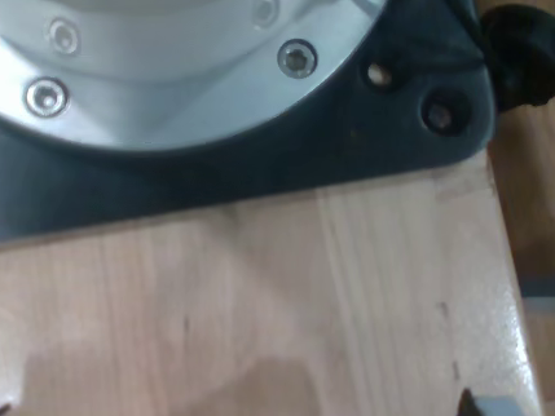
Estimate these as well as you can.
- Figure out whether point (162,74) or point (10,204) is nearer the camera.
- point (162,74)
- Hey, which is nearer the camera, point (38,52) or point (338,181)?
- point (38,52)
- Measure the straight-line distance from point (338,181) to point (141,297).
- approx. 2.1 inches
